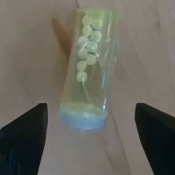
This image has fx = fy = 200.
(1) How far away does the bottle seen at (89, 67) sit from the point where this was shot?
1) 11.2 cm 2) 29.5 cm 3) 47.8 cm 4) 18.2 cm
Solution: 1) 11.2 cm
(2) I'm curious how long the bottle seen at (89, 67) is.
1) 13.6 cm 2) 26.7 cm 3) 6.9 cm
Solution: 3) 6.9 cm
